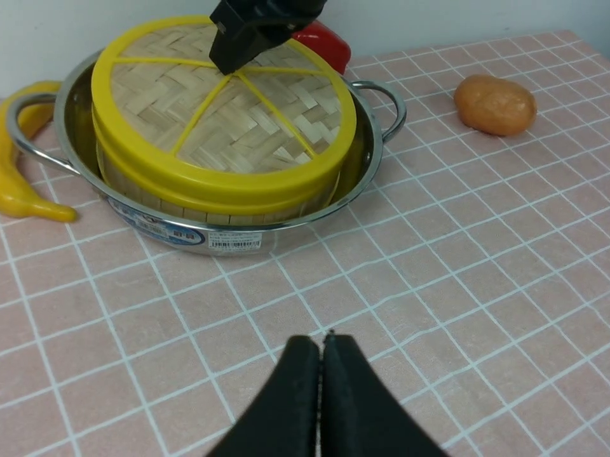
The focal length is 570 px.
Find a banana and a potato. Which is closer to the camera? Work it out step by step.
Banana: at (4, 188), depth: about 44.9 cm
Potato: at (495, 103), depth: about 64.0 cm
Comparison: 44.9 < 64.0
Answer: banana
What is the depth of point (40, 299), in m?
0.42
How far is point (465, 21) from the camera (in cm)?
78.9
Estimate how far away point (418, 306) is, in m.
0.49
